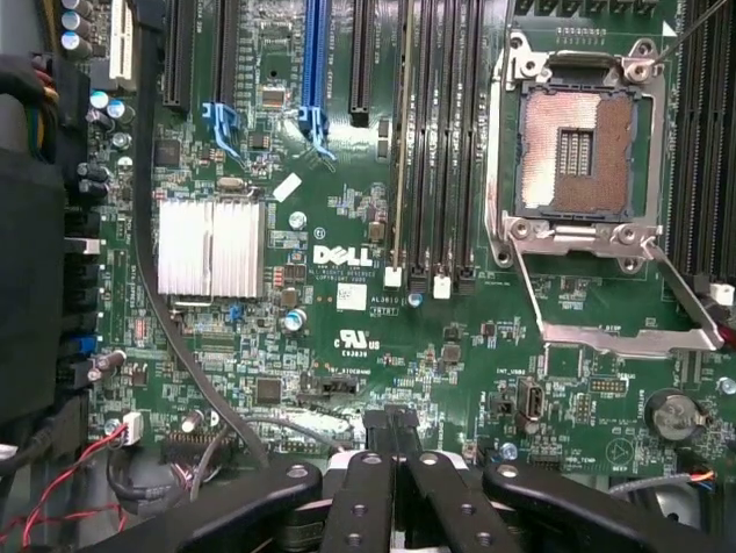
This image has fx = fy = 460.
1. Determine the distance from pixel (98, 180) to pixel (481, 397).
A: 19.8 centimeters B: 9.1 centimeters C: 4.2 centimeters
A
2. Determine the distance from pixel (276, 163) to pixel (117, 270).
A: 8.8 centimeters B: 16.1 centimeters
A
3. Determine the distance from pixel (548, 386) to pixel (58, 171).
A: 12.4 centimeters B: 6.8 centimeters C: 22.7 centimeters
C
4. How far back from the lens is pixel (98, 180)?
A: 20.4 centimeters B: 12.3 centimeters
A
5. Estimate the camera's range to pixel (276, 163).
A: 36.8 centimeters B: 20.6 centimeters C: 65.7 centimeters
B
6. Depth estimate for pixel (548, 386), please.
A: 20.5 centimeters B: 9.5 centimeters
A
